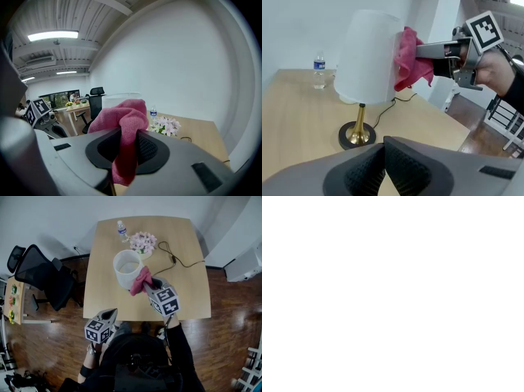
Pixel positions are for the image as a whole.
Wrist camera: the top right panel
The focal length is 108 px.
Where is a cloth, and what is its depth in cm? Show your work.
Position in the image: (410, 64)
Edge pixels: (413, 30), (413, 83)
Apparent size = 83 − 30 = 53 px
Real size ≈ 11.6 cm
Distance = focal length × real size ÷ apparent size = 108 × 11.6 ÷ 53 = 23.6 cm
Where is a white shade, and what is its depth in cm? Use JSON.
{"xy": [365, 67], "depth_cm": 19.4}
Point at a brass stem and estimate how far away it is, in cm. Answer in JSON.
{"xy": [361, 123], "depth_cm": 32.4}
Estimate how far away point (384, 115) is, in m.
0.517
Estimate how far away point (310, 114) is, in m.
0.394
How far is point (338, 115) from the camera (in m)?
0.439
